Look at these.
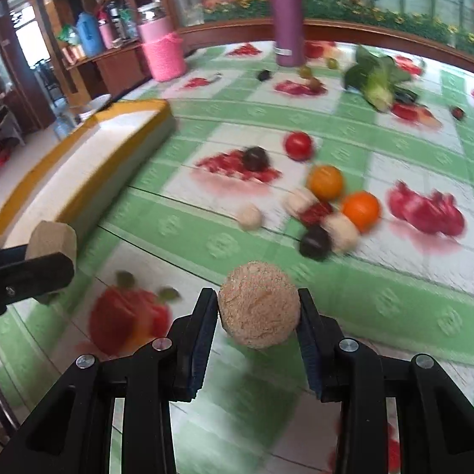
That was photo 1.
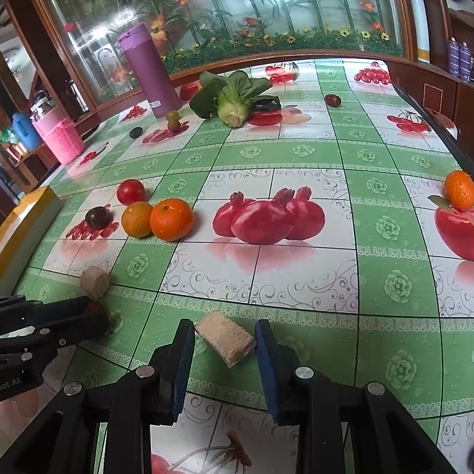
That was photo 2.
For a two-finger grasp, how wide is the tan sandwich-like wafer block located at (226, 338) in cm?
1.6 centimeters
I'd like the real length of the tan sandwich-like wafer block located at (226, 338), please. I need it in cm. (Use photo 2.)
2.7 centimeters
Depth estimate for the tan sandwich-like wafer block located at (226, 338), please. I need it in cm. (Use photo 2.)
10.5 centimeters
